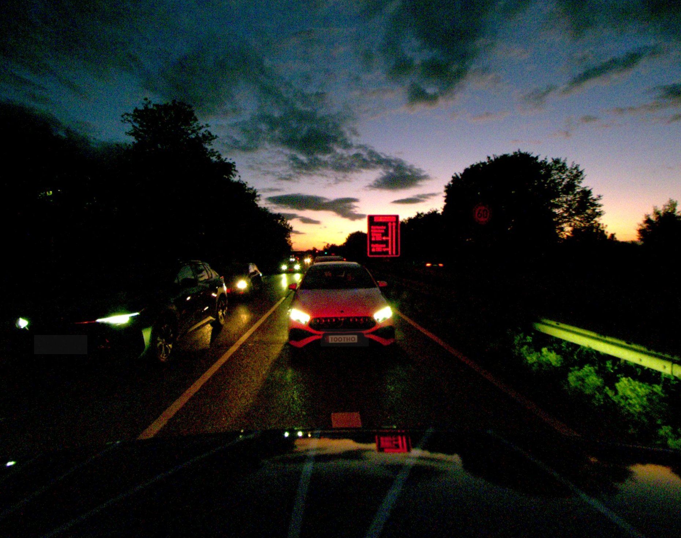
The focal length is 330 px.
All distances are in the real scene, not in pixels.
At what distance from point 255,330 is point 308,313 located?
289cm

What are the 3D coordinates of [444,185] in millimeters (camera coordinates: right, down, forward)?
(12294, -10051, 40849)

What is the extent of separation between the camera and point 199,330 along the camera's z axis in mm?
6343

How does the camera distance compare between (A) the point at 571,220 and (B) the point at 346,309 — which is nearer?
(B) the point at 346,309

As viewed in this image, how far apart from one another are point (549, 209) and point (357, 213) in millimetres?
16527

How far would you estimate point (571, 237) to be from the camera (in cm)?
2978

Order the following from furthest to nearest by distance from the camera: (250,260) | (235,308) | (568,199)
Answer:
(250,260) → (568,199) → (235,308)

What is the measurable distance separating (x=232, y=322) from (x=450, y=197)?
36196 millimetres

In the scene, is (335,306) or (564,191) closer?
(335,306)

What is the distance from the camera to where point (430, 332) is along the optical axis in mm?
7468

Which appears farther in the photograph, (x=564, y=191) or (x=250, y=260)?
(x=250, y=260)

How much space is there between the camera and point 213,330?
7.32 meters

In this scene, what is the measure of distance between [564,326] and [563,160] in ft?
106

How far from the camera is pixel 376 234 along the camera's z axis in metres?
26.4

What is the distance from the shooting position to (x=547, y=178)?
3013 cm

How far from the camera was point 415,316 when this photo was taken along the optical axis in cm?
929

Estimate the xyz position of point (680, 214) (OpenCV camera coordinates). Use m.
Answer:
(27.84, -4.56, 29.47)

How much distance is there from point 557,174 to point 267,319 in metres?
31.7

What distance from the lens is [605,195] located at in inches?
1148

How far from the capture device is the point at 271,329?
26.1 ft

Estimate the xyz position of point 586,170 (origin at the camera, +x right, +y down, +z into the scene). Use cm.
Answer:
(2147, -866, 3076)

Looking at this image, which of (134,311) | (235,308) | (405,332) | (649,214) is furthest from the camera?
(649,214)

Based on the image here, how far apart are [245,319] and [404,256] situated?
67.4 metres
